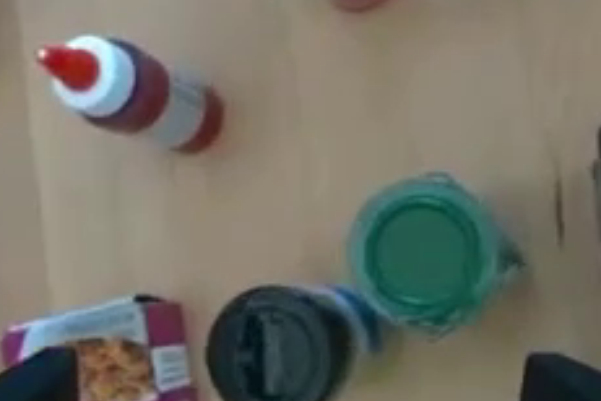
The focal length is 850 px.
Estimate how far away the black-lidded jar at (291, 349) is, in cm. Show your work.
Real span ≈ 4.2 cm
Endpoints: (239, 297), (335, 393)
Apparent span = √((335 - 239)² + (393 - 297)²) = 136 px
Depth = focal length × real span / apparent span = 850 × 4.2 / 136 = 26.2 cm
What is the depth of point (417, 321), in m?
0.25
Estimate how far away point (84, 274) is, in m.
0.41
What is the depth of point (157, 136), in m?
0.35
